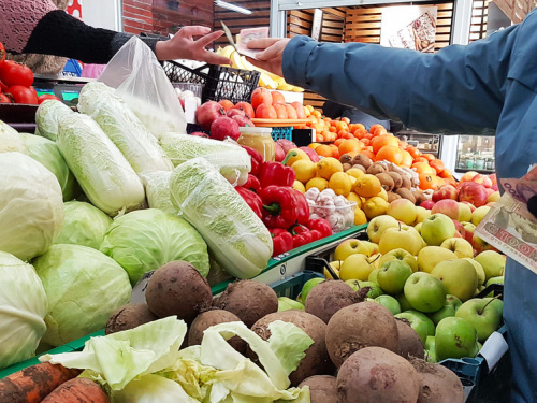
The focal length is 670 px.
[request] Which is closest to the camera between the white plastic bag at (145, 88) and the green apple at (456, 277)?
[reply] green apple
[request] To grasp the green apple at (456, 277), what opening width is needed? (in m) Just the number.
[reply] 0.07
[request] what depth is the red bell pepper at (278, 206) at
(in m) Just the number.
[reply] 1.49
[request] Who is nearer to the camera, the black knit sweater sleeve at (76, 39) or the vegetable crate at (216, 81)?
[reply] black knit sweater sleeve
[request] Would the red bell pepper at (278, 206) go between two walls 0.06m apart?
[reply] No.
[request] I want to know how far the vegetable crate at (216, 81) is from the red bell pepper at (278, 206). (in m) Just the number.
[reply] 0.86
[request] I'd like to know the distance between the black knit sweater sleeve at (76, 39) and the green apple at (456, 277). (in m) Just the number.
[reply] 1.02
